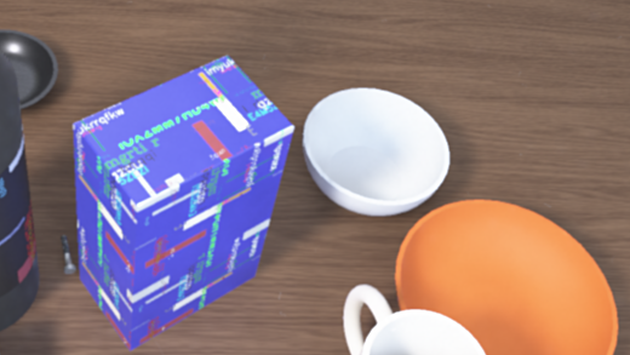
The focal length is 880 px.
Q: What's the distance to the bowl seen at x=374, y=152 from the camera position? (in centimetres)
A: Approximately 67.1 centimeters.
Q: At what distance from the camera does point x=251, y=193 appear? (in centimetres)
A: Approximately 49.2 centimeters.
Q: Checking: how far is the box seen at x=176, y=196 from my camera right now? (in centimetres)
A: Approximately 43.7 centimeters.
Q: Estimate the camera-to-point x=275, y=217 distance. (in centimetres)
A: Approximately 62.4 centimeters.
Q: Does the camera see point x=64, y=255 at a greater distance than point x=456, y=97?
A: No.
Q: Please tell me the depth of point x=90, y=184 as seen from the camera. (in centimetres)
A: Approximately 46.2 centimeters.
